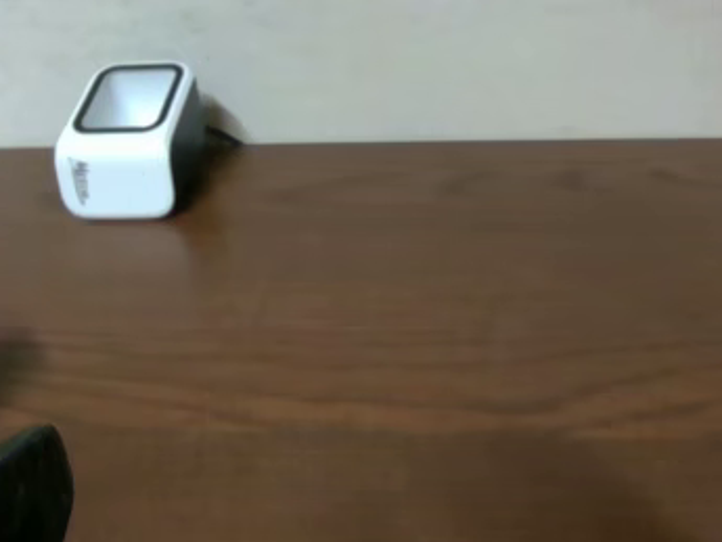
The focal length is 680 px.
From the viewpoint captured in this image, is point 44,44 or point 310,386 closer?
point 310,386

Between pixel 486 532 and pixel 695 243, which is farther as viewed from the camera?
pixel 695 243

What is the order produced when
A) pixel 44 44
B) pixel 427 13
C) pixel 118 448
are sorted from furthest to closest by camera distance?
pixel 44 44 > pixel 427 13 > pixel 118 448

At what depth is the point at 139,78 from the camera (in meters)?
0.543

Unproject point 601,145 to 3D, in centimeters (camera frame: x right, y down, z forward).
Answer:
(20.7, -10.8, 56.6)

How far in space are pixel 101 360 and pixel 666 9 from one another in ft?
1.574

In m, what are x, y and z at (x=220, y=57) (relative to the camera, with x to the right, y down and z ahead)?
(-0.121, -0.186, 0.588)

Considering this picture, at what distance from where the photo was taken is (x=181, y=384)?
365 mm

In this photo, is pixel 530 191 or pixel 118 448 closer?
pixel 118 448

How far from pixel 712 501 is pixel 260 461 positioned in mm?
195

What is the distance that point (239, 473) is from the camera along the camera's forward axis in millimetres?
311

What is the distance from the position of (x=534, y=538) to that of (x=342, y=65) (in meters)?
0.425

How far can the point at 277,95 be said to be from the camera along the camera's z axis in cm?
60.0

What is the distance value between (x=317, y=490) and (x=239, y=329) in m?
0.126

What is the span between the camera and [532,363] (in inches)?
13.88

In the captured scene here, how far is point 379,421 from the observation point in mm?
329

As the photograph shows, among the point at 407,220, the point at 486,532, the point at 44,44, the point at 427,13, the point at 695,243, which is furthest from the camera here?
the point at 44,44

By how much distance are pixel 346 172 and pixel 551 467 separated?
326 millimetres

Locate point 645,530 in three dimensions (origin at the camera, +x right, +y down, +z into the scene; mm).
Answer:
(113, 103, 268)

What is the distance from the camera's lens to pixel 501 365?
0.355 m

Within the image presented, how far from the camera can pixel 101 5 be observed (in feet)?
1.896

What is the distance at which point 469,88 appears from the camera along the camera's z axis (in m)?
0.571

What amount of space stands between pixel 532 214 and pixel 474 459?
227 millimetres
